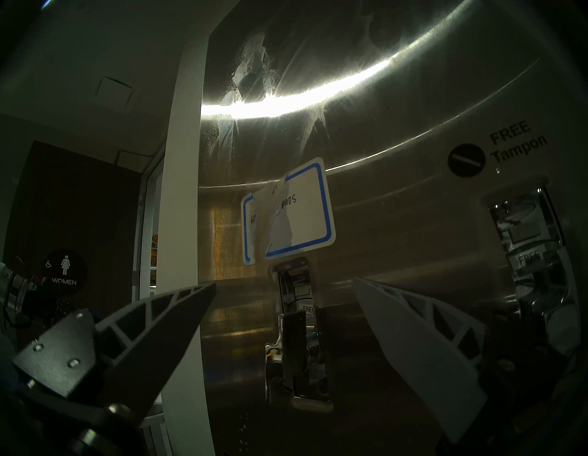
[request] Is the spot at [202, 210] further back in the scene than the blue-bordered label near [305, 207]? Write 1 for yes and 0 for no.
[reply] 1
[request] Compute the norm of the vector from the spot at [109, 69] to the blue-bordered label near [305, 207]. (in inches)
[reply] 74.5in
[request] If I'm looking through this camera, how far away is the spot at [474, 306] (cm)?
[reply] 7.9cm
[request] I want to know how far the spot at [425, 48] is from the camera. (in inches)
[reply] 4.2in
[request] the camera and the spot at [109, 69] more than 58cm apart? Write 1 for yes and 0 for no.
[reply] 1
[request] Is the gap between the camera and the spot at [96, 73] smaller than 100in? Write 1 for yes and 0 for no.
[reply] 1
